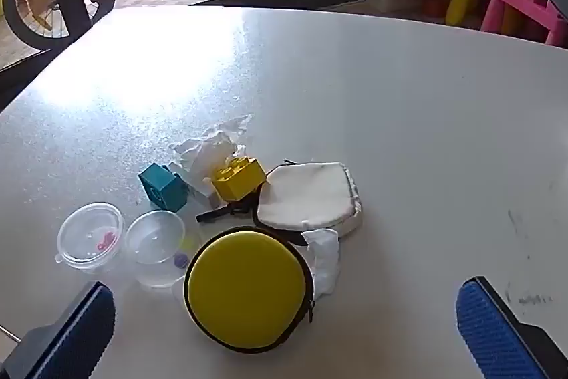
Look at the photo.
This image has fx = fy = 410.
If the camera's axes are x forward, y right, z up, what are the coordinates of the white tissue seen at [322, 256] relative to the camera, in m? [0.261, 0.025, -0.056]
